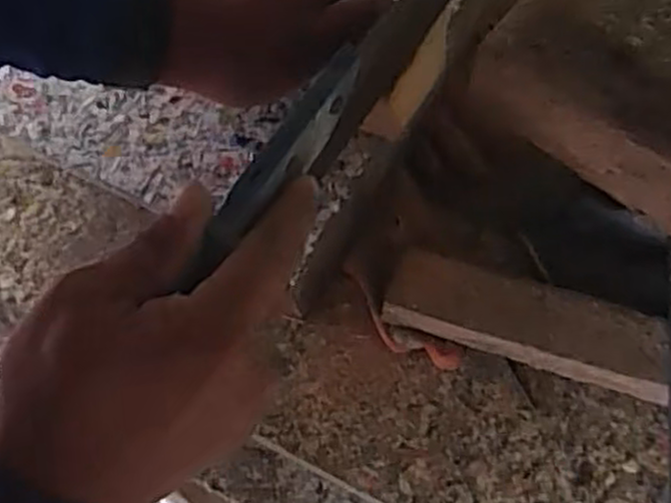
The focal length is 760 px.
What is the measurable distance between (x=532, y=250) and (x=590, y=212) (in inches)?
1.97

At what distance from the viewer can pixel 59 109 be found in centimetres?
47.1

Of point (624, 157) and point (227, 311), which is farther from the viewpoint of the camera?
point (624, 157)

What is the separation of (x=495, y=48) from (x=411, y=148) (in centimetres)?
10.3

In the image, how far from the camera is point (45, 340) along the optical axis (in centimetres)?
26.9

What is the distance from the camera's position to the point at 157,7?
0.366 meters

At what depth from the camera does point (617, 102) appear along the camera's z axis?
43.3cm

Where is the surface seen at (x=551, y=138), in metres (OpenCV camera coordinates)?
(0.130, -0.068, 0.456)

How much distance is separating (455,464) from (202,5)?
11.14 inches

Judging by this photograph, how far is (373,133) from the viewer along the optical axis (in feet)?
1.450

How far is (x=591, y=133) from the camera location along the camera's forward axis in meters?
0.434

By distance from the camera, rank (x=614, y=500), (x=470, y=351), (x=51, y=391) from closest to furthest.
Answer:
(x=51, y=391) < (x=614, y=500) < (x=470, y=351)

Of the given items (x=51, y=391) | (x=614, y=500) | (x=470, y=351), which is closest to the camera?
(x=51, y=391)

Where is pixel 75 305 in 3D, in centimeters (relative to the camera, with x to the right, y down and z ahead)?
(-9.1, 1.9, 27.3)

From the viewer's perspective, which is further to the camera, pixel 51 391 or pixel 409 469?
pixel 409 469

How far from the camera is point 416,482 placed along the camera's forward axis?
43.3cm

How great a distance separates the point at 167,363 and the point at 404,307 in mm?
205

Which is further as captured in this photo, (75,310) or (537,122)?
(537,122)

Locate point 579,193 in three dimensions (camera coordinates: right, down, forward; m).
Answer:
(0.168, -0.040, 0.518)

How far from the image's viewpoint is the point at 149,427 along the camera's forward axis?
0.874 ft

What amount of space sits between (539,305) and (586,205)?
10.6 centimetres

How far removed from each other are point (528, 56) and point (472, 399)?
0.675ft

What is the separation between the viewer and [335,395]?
45.9 cm
